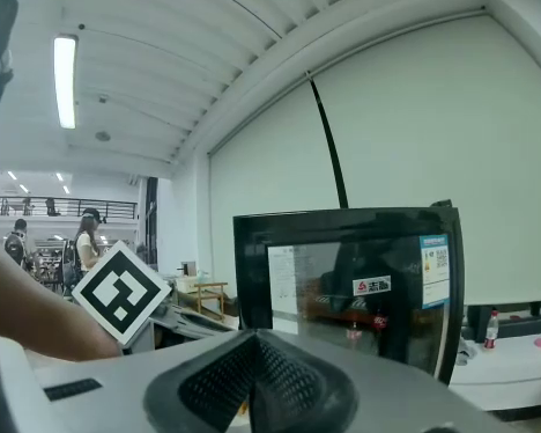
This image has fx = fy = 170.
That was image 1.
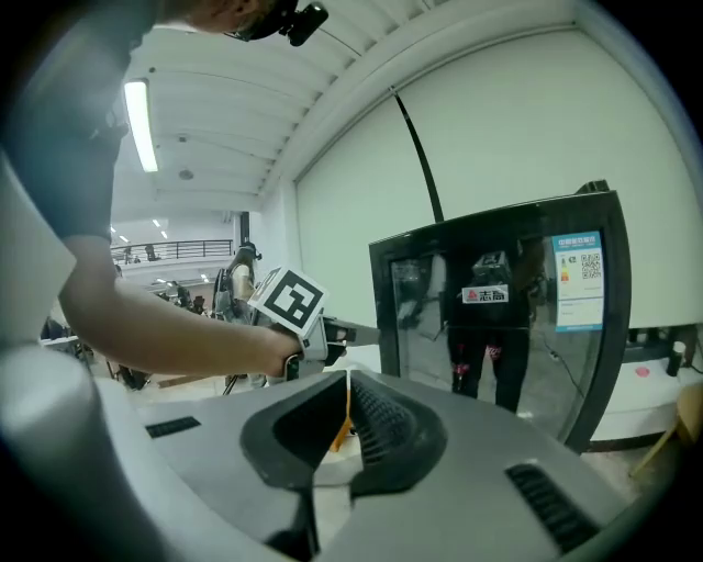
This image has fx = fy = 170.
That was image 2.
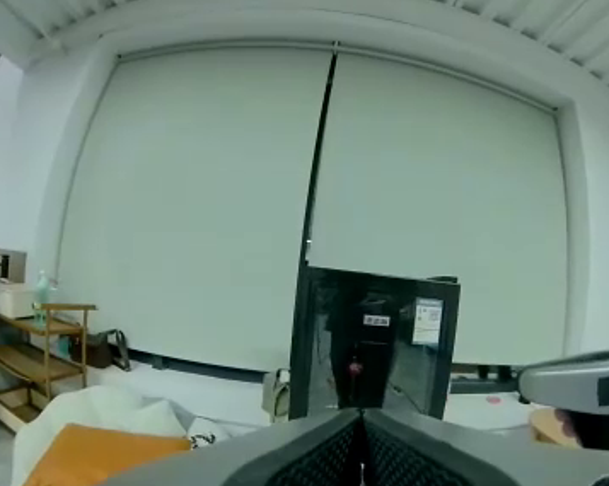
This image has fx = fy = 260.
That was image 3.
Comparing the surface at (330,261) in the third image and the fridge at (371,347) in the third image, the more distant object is the surface at (330,261) in the third image.
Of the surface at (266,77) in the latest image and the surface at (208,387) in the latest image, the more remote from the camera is the surface at (266,77) in the latest image.
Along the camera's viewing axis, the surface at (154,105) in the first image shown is 1.73 meters out.
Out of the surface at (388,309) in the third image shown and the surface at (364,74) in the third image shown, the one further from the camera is the surface at (364,74) in the third image shown.
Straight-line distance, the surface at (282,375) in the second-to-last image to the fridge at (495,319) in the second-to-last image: 0.28 meters.
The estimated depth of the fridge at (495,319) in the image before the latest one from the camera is 0.17 meters.
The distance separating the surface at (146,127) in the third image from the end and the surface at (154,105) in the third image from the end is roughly 0.42 meters.
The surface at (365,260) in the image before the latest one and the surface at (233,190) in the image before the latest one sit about 2.63 meters from each other.
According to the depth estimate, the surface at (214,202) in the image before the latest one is 2.10 meters from the camera.
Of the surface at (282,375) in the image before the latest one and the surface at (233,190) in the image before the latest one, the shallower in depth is the surface at (282,375) in the image before the latest one.
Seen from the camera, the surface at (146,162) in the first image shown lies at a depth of 2.57 meters.
